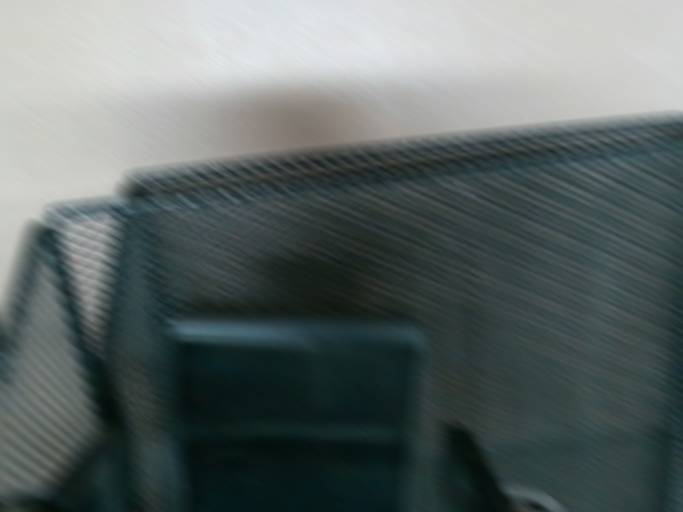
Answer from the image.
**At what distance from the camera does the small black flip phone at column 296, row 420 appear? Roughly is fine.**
Roughly 7 inches.

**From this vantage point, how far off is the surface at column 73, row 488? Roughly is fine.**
Approximately 5 inches.

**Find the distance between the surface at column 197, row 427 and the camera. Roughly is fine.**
The surface at column 197, row 427 sits about 7 inches away.

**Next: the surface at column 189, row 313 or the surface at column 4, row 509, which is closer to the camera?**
The nearer one is the surface at column 4, row 509.

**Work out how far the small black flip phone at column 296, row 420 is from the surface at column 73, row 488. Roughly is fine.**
~3 inches

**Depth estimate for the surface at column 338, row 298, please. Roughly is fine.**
Depth: 9 inches.

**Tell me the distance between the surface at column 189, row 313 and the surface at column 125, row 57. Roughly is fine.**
Roughly 4 inches.

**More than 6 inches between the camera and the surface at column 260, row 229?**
yep

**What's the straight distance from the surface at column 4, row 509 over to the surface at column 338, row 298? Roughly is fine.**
6 inches

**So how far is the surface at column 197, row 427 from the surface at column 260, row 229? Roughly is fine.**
The distance is about 3 inches.

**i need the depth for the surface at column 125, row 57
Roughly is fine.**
Roughly 8 inches.

